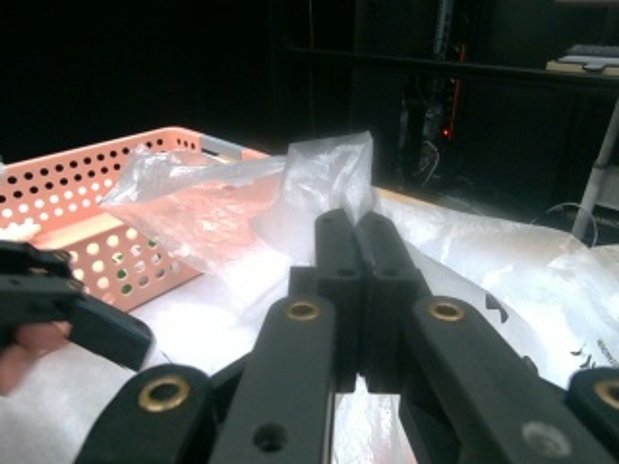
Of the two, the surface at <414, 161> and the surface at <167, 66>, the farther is the surface at <414, 161>.
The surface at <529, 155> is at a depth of 165.6 cm.
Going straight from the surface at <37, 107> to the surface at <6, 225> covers 63.6 cm.
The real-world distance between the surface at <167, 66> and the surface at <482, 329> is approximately 126.6 cm.
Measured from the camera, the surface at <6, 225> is 43.3 cm away.
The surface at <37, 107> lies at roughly 93.1 cm from the camera.
